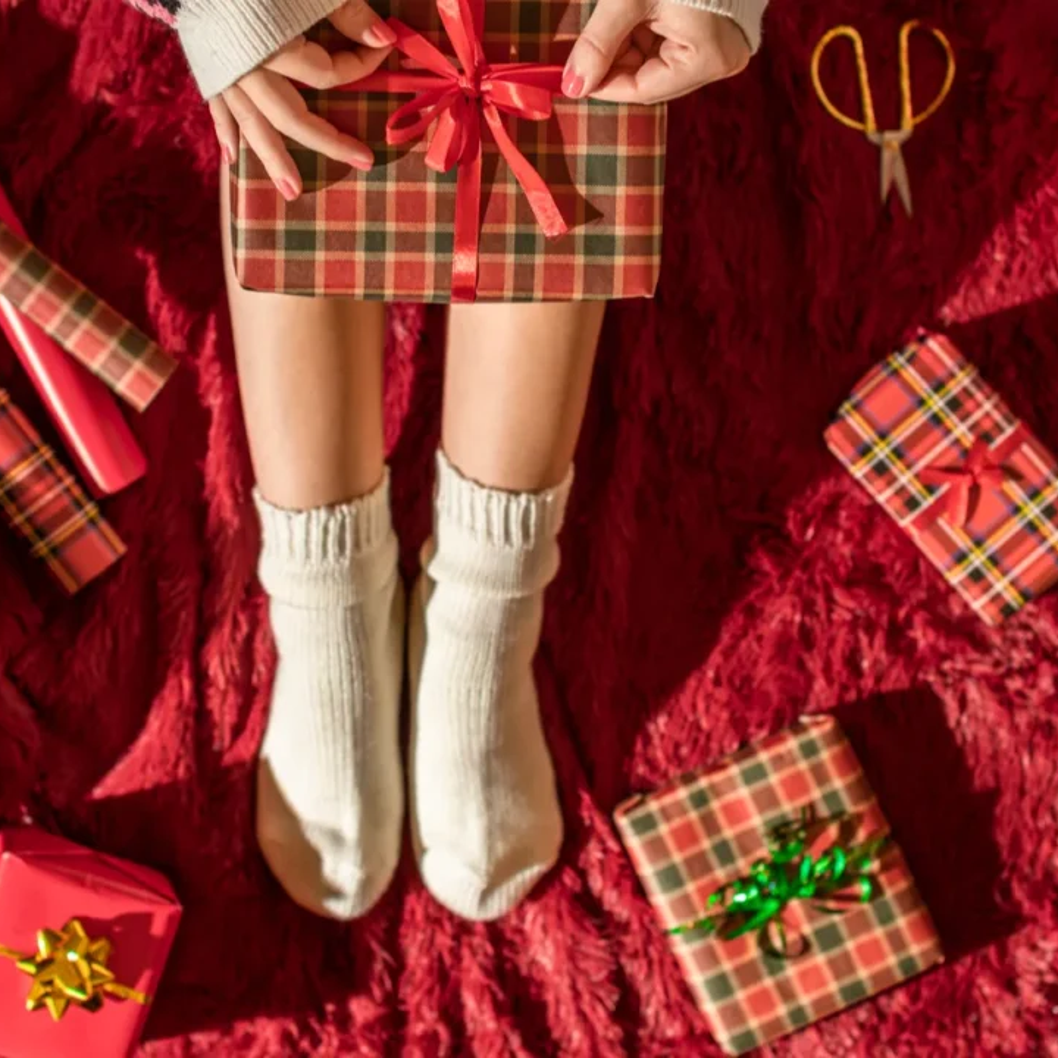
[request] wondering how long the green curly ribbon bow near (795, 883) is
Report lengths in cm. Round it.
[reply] Approximately 15 centimeters
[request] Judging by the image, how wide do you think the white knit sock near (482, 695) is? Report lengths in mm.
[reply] Approximately 79 millimeters
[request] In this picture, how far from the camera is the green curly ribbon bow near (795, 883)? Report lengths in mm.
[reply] Approximately 1312 millimeters
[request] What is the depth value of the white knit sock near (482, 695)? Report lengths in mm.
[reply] Approximately 1295 millimeters
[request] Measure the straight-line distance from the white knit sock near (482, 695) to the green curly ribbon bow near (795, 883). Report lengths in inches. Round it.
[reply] Approximately 9 inches
